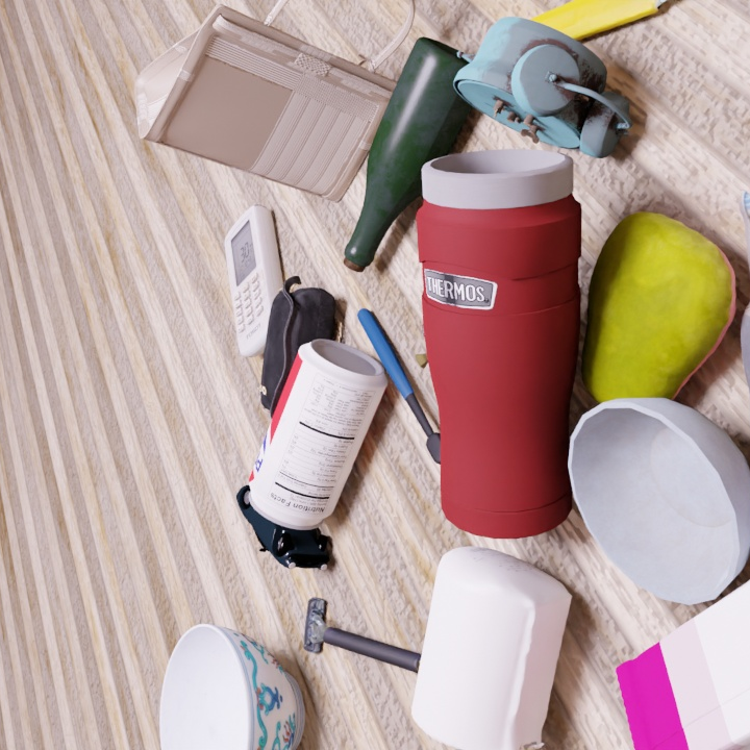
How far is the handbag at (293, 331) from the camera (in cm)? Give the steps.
Edges: (293, 276), (271, 410)
True span parallel to the image plane ~ 11.1 cm
Span in pixels = sqrt((293 - 271)**2 + (410 - 276)**2) = 136 px
Focal length ~ 960 px
Distance from the camera = focal length * true span / span in pixels = 960 * 11.1 / 136 = 78.4 cm
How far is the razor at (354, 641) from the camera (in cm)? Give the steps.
Edges: (304, 632), (420, 654)
True span parallel to the image plane ~ 8.6 cm
Span in pixels = sqrt((420 - 304)**2 + (654 - 632)**2) = 118 px
Distance from the camera = focal length * true span / span in pixels = 960 * 8.6 / 118 = 70.0 cm
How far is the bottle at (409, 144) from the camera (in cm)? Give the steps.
Edges: (453, 48), (356, 271)
True span parallel to the image plane ~ 17.7 cm
Span in pixels = sqrt((453 - 356)**2 + (271 - 48)**2) = 243 px
Distance from the camera = focal length * true span / span in pixels = 960 * 17.7 / 243 = 69.9 cm
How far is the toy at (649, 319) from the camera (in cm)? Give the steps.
Edges: (655, 212), (655, 397)
True span parallel to the image plane ~ 9.8 cm
Span in pixels = 397 - 212 = 185 px
Distance from the camera = focal length * true span / span in pixels = 960 * 9.8 / 185 = 50.9 cm
